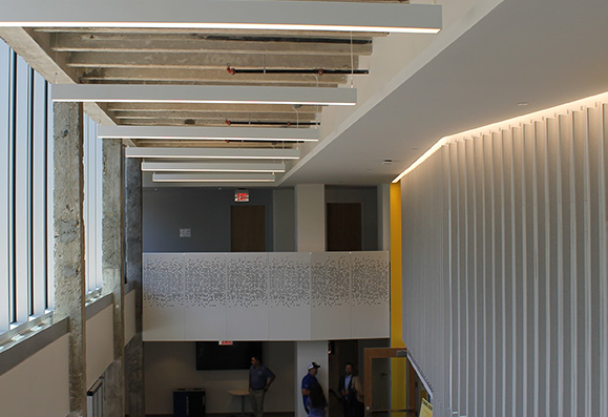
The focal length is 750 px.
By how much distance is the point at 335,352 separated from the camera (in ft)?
49.5

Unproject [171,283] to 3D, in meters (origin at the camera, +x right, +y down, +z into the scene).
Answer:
(-2.12, 1.20, 12.04)

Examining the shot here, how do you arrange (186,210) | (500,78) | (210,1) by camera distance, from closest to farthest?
(210,1) → (500,78) → (186,210)

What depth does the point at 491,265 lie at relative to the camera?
620cm

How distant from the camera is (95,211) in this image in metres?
10.1

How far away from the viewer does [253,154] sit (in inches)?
342

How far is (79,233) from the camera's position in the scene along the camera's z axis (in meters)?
7.01

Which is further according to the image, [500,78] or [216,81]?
[216,81]

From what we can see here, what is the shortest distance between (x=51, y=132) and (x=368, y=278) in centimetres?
629

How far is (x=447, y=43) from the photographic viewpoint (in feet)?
11.2

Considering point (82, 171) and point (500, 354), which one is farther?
point (82, 171)

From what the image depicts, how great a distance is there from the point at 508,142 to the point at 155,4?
12.3ft

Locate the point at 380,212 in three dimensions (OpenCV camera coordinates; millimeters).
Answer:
(1427, 78, 14167)

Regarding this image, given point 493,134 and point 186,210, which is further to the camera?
point 186,210

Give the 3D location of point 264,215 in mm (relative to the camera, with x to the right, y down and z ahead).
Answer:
(-845, 155, 15894)

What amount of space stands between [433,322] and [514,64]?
482 centimetres

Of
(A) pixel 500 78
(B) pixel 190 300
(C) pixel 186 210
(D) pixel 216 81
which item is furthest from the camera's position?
(C) pixel 186 210

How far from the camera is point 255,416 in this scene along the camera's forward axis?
13.7 meters

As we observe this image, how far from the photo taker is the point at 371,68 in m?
5.58

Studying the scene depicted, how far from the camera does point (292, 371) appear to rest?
15.1 meters

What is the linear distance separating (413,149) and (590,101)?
3.06m

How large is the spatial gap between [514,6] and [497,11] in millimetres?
72

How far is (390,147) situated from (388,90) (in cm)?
287
